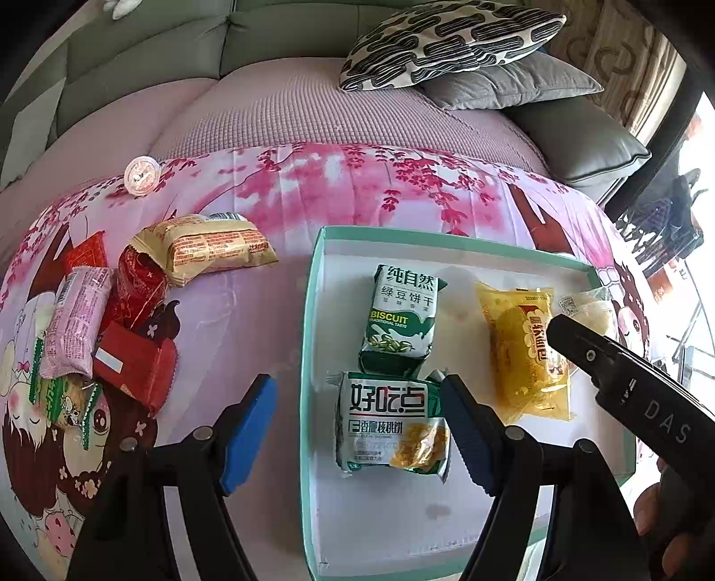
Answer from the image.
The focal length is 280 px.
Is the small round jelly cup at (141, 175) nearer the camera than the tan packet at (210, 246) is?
No.
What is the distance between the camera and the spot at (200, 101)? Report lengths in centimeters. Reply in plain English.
In camera coordinates, the spot at (200, 101) has a depth of 35.8 cm.
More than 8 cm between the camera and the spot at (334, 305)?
Yes.
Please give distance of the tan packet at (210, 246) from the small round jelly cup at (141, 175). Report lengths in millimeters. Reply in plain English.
The straight-line distance between the tan packet at (210, 246) and the small round jelly cup at (141, 175) is 198 mm.
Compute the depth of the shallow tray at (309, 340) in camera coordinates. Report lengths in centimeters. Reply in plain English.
The distance between the lens and the shallow tray at (309, 340) is 15.7 cm.
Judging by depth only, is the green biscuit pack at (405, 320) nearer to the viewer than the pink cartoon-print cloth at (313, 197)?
Yes.
